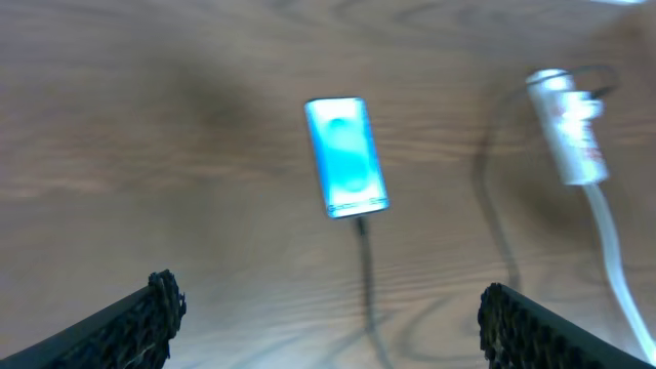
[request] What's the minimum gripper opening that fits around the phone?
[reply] 81 millimeters
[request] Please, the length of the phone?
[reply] 157 millimeters
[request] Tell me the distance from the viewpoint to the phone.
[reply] 417 millimeters
